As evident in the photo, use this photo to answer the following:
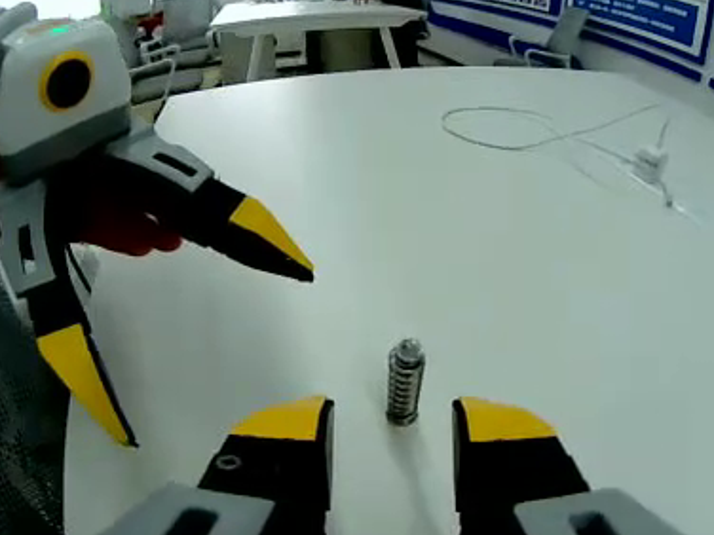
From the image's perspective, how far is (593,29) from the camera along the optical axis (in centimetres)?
193.9

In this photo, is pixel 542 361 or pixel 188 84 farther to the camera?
pixel 188 84

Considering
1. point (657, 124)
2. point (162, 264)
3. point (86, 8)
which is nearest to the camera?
point (162, 264)

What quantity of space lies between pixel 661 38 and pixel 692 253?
2.21m

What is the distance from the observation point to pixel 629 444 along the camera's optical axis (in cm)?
16.8

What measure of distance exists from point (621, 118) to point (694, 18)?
174.9cm

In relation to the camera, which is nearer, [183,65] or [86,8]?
[183,65]

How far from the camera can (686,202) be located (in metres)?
0.35

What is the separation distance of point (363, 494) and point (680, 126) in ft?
2.77

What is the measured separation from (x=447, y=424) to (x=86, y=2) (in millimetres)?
4963

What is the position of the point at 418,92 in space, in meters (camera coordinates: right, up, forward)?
(0.101, 0.292, 0.617)

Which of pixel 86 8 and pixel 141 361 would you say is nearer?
pixel 141 361

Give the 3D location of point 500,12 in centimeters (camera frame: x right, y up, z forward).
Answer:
(120.4, 216.5, 275.6)

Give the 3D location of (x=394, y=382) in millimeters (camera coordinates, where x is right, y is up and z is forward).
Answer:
(16, -52, 176)

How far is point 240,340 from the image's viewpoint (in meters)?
0.24

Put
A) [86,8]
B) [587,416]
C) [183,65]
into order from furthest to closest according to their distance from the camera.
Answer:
[86,8]
[183,65]
[587,416]

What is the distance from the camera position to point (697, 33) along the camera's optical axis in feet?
4.06

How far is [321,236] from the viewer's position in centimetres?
31.7

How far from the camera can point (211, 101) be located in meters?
0.60

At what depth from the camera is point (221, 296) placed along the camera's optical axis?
26.7cm

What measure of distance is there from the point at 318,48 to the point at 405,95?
8.994 feet

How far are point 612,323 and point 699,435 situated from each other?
105 millimetres

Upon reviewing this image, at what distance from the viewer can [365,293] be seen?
0.27m
